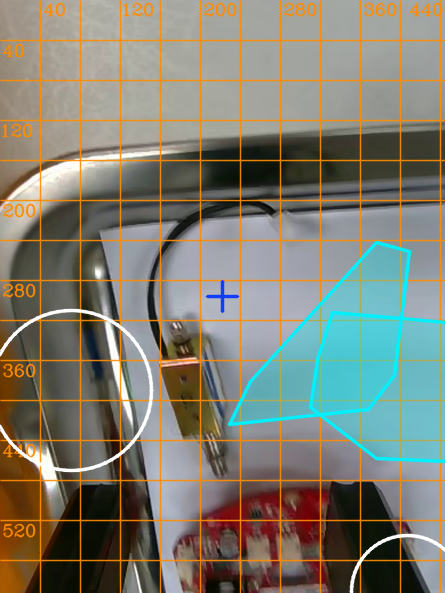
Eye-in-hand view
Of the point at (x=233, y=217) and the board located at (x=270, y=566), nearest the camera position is the point at (x=233, y=217).
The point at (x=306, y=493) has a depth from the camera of 15.7 centimetres.
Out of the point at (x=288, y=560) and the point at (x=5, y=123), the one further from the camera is the point at (x=288, y=560).
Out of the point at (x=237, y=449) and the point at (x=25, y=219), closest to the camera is the point at (x=25, y=219).
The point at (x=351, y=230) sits 13.9 centimetres from the camera.
